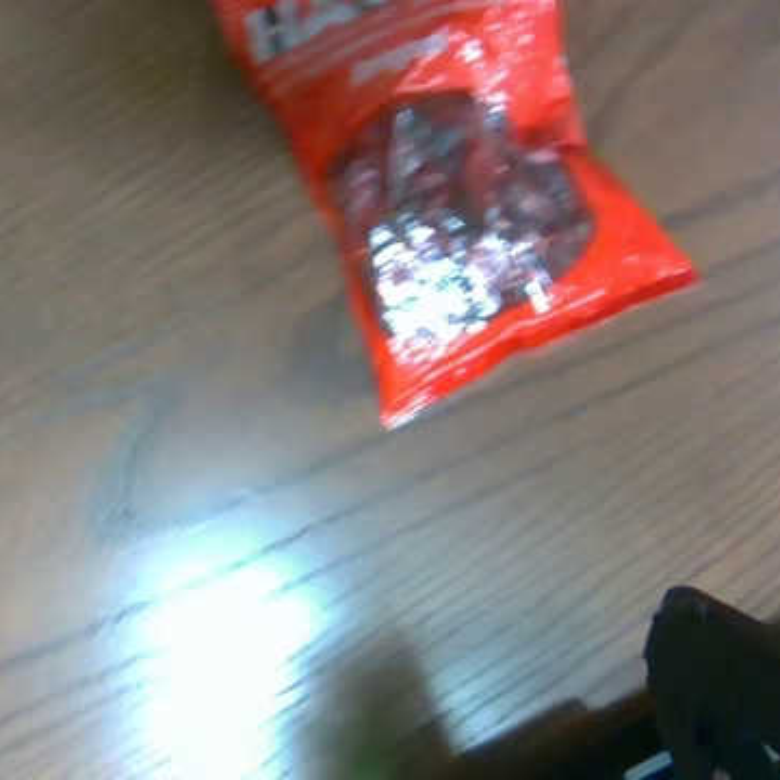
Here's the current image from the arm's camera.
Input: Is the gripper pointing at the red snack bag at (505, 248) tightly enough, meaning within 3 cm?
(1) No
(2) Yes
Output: 1
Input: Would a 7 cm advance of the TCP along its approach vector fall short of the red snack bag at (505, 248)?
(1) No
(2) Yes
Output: 2
